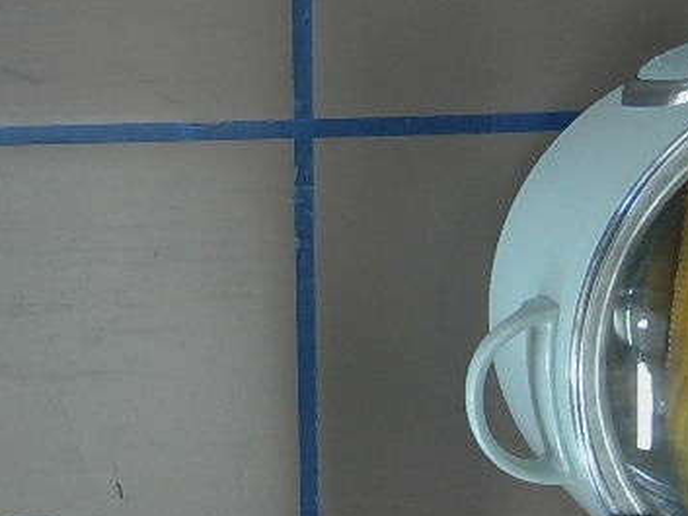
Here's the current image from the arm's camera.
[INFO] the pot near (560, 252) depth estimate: 0.379 m
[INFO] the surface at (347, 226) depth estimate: 0.474 m
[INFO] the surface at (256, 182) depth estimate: 0.466 m
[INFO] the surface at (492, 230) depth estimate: 0.481 m
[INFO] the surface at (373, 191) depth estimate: 0.472 m
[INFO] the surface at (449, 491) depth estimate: 0.503 m
